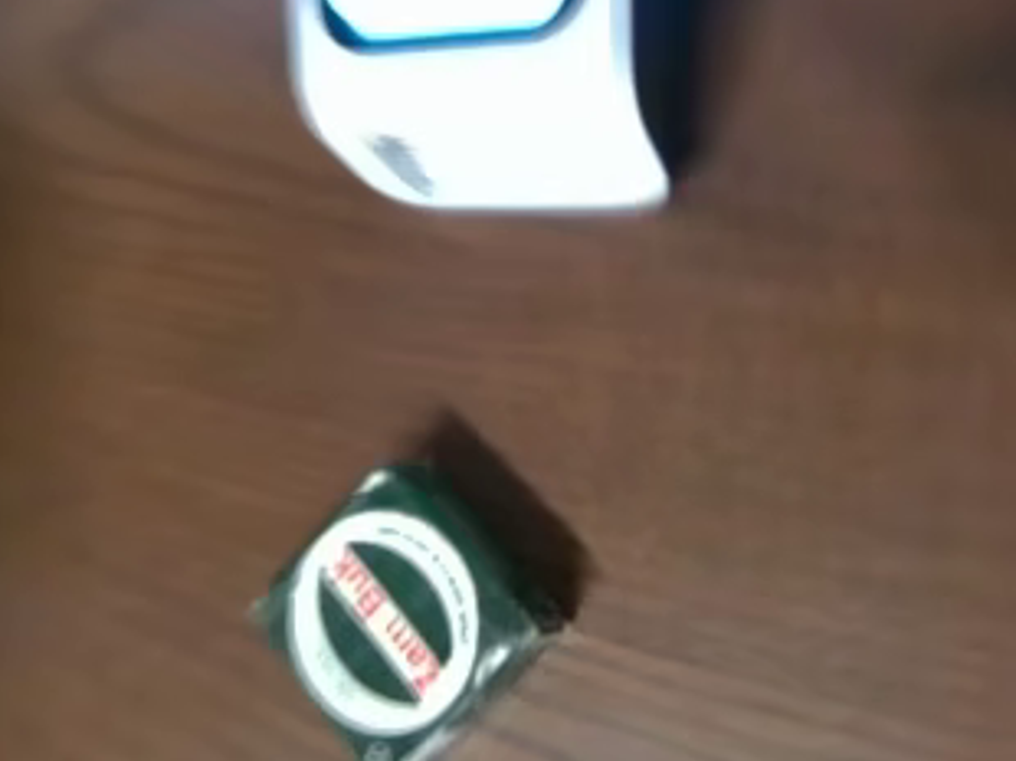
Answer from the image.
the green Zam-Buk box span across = 6cm
